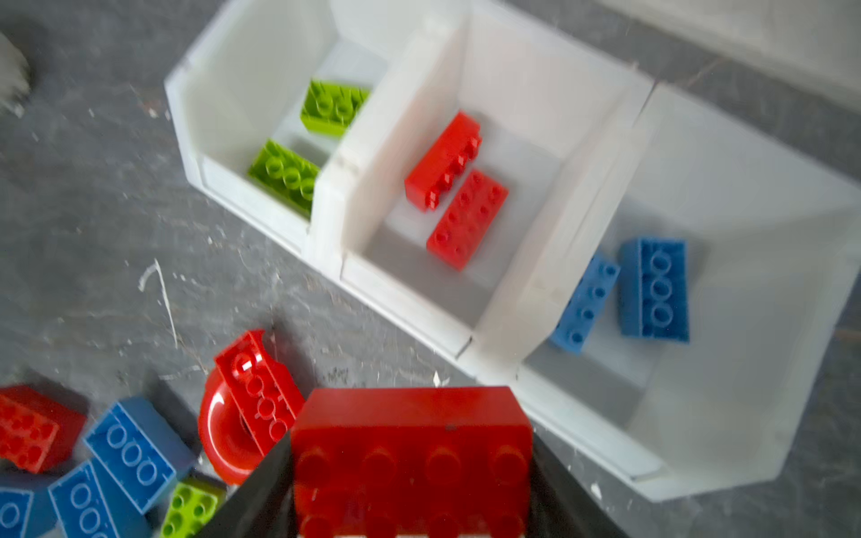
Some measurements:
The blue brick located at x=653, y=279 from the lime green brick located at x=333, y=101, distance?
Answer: 25.9 cm.
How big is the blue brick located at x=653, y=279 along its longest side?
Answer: 6.3 cm.
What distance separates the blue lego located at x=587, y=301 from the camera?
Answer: 19.6 cm.
